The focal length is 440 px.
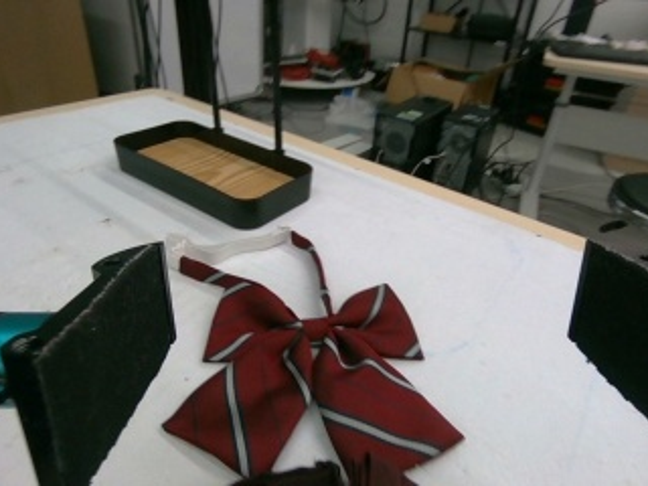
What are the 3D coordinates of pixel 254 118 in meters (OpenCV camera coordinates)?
(-0.405, -0.723, 2.551)

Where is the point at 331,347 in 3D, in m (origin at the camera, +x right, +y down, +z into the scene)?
(0.004, 0.060, 0.253)

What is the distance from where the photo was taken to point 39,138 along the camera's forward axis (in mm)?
511

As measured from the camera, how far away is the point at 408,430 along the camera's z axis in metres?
0.217

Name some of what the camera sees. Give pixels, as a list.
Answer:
- bow tie (310,365)

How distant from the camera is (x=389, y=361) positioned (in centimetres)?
26.6

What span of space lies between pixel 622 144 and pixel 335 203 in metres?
1.627

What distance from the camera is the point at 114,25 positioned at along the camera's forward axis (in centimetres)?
199.8

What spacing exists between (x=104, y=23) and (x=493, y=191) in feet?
6.351

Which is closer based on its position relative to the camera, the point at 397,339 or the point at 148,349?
the point at 148,349

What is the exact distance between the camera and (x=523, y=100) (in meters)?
2.552

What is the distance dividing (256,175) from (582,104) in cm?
241.1

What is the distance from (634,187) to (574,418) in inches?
41.35

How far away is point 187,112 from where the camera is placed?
0.621 metres

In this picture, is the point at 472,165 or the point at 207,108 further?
the point at 472,165

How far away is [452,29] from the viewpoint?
9.019ft

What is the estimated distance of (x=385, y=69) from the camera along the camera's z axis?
10.129ft
